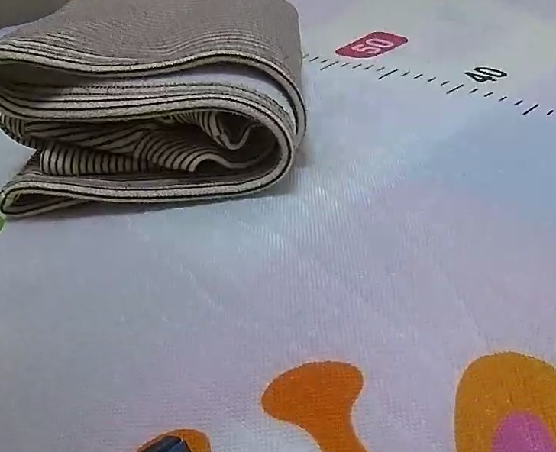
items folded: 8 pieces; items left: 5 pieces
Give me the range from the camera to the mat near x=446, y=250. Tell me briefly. I'd estimate 20 cm.
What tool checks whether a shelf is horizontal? A spirit level
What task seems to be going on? Folding or handling striped cloth
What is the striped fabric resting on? A pale sheet with colorful prints
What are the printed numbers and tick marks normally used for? They form a scale for measuring length.
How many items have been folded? 8 pieces have been folded.
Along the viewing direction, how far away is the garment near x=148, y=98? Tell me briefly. The camera is 21 cm from the garment near x=148, y=98.
